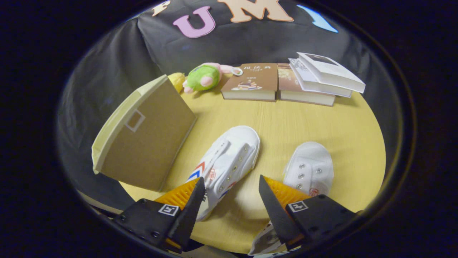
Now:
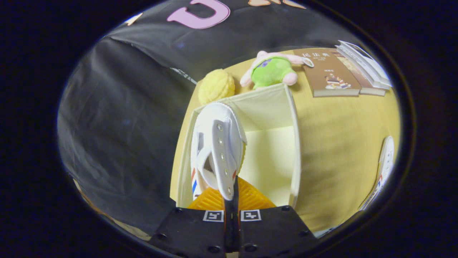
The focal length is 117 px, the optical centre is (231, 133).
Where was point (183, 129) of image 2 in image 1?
hidden
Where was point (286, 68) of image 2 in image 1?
[206, 73]
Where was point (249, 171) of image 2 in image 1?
hidden
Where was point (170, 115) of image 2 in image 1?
hidden
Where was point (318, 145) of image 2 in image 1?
[201, 132]
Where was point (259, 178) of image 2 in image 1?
hidden
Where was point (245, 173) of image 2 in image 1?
hidden
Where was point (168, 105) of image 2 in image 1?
hidden
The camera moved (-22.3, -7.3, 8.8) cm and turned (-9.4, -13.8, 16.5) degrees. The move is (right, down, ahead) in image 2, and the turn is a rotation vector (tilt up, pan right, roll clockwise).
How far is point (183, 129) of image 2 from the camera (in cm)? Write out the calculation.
Same point in image 1: hidden, so can't triangulate
Estimated depth ≈ 55.8 cm
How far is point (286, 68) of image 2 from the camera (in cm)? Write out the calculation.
Same point in image 1: (206, 73)
Lens distortion: too large to triangulate
Estimated depth ≈ 24.5 cm
